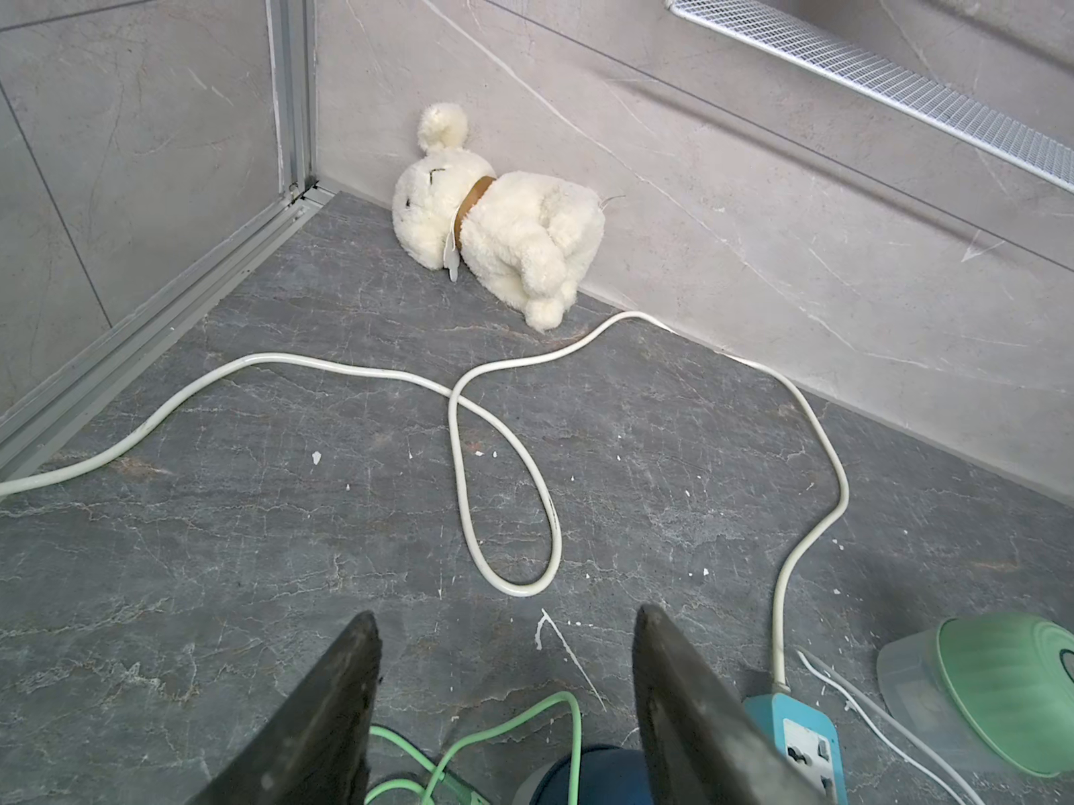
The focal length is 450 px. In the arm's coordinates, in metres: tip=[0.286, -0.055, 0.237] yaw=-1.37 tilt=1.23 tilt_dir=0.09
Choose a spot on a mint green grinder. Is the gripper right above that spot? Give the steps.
Mint green grinder: pixel (999, 689)
Going straight down, the gripper lands at: (386, 756)
Gap right in the picture ≈ 0.380 m
Gap up in the picture ≈ 0.035 m
Picture right, in the arm's axes = (cos(yaw), sin(yaw)) = (cos(-1.37), sin(-1.37)) = (0.199, -0.980)
Picture up, in the arm's axes = (-sin(yaw), cos(yaw)) = (0.980, 0.199)
Move = gap right · picture right + gap up · picture up = 0.380 · (0.199, -0.980) + 0.035 · (0.980, 0.199) = (0.110, -0.365) m
Target = tip + move = (0.286, -0.055) + (0.110, -0.365) = (0.396, -0.420) m
Distance to move = √(0.110² + (-0.365)²) = 0.381 m
Lined up (within 0.02 m)? 0.381 ≥ 0.02, so no
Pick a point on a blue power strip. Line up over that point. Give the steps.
Blue power strip: pixel (797, 728)
Going straight down, the gripper lands at: (386, 756)
Gap right in the picture ≈ 0.261 m
Gap up in the picture ≈ 0.017 m
Picture right, in the arm's axes = (cos(yaw), sin(yaw)) = (cos(-1.37), sin(-1.37)) = (0.199, -0.980)
Picture up, in the arm's axes = (-sin(yaw), cos(yaw)) = (0.980, 0.199)
Move = gap right · picture right + gap up · picture up = 0.261 · (0.199, -0.980) + 0.017 · (0.980, 0.199) = (0.069, -0.252) m
Target = tip + move = (0.286, -0.055) + (0.069, -0.252) = (0.355, -0.307) m
Distance to move = √(0.069² + (-0.252)²) = 0.261 m
Lined up to begin with (within 0.02 m)? 0.261 ≥ 0.02, so no
